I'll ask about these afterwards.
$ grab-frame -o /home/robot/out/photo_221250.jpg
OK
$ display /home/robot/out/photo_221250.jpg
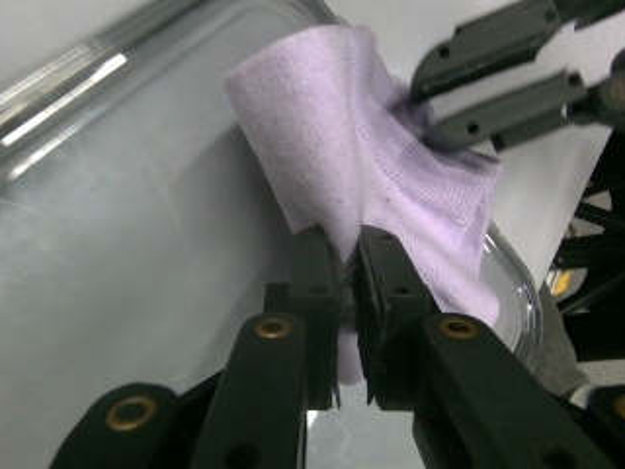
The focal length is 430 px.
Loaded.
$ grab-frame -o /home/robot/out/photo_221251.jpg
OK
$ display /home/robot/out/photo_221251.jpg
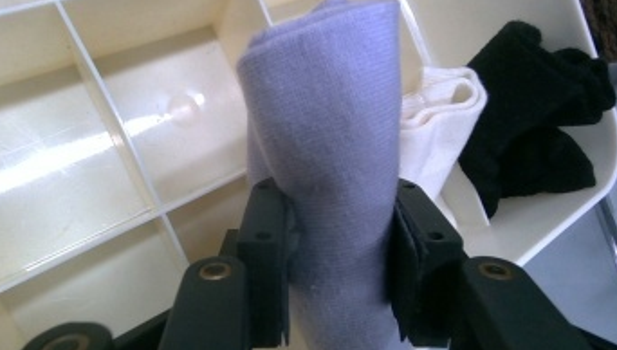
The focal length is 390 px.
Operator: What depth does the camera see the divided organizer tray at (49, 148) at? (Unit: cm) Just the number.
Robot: 13.9
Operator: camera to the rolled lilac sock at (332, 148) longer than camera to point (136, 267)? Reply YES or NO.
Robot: NO
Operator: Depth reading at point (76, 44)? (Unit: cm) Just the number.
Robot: 10.6
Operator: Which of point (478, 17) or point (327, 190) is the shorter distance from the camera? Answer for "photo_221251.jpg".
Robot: point (327, 190)
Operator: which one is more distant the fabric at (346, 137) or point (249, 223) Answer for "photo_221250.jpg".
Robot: point (249, 223)
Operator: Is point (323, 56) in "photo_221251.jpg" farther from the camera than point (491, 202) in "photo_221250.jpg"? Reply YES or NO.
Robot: NO
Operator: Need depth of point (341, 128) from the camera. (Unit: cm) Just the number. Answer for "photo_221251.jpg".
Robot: 7.7
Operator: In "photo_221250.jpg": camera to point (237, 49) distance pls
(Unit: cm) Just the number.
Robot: 14.0
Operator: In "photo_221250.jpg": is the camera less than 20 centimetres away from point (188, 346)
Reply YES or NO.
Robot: YES
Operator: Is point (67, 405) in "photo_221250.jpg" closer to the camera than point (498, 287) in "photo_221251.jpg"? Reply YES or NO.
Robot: NO
